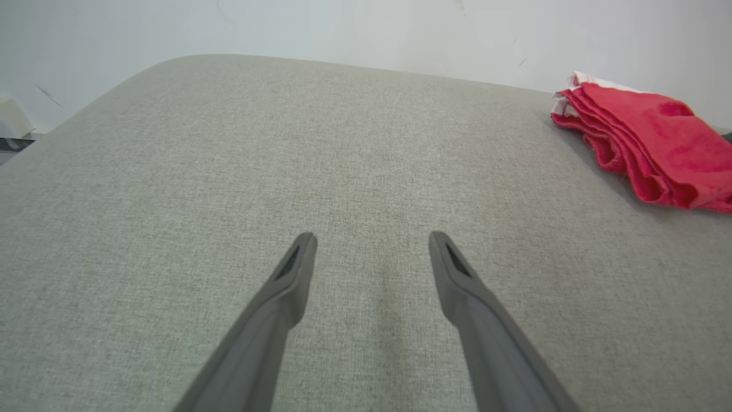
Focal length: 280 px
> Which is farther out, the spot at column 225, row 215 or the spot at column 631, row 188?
Between the spot at column 225, row 215 and the spot at column 631, row 188, the more distant from the lens is the spot at column 631, row 188.
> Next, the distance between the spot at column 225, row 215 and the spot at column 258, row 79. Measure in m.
The 3D distance between the spot at column 225, row 215 and the spot at column 258, row 79 comes to 0.208 m.
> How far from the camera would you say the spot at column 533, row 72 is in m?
Along the camera's viewing axis, the spot at column 533, row 72 is 0.564 m out.
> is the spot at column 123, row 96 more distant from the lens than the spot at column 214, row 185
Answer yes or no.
Yes
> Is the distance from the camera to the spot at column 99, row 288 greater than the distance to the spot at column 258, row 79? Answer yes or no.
No
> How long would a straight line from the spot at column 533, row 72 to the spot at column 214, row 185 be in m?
The distance of the spot at column 533, row 72 from the spot at column 214, row 185 is about 0.647 m.
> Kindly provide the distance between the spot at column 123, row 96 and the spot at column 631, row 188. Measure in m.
Straight-line distance, the spot at column 123, row 96 to the spot at column 631, row 188: 0.493 m.
